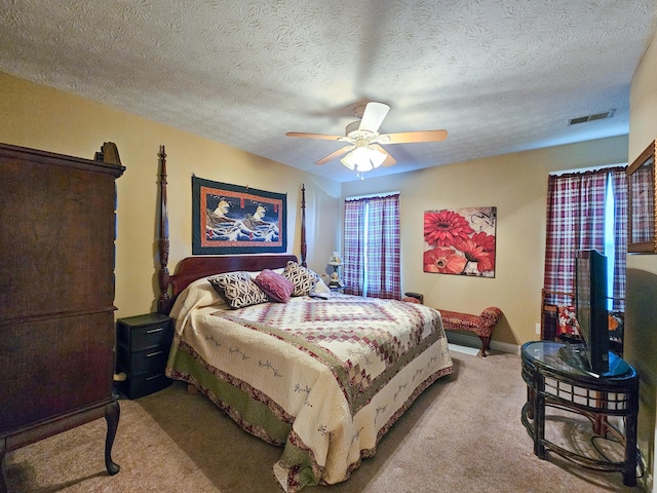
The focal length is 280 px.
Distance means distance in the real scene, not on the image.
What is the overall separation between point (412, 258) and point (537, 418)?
2.82 m

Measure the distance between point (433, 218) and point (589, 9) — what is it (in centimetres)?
295

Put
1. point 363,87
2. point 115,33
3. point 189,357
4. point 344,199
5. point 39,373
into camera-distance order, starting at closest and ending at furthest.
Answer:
point 39,373 < point 115,33 < point 363,87 < point 189,357 < point 344,199

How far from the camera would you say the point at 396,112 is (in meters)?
2.58

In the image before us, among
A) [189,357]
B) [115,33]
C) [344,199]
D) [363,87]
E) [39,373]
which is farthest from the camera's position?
[344,199]

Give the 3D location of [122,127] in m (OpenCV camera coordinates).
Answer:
(-1.97, -1.13, 2.69)

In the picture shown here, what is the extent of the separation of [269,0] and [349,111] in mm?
1249

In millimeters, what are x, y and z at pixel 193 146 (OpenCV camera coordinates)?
(-1552, -1151, 3238)

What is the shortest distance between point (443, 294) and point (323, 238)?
214 cm

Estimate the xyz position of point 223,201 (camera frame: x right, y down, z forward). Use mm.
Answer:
(-1312, -557, 3514)

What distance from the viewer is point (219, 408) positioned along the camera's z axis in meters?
2.29

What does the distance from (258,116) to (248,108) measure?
0.17m

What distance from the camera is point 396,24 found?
155cm

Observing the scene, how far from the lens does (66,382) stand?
146cm

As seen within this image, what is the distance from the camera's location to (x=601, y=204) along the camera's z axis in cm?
307

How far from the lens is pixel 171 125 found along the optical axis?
300 cm

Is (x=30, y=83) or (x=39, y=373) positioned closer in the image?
(x=39, y=373)

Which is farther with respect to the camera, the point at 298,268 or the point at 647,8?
the point at 298,268

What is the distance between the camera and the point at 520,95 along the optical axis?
226cm

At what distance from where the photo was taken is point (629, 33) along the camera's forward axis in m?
1.59

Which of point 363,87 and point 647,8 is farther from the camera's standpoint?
point 363,87

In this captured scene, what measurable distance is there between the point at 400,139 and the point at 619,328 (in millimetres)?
2508

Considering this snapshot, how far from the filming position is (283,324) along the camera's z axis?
7.63 ft
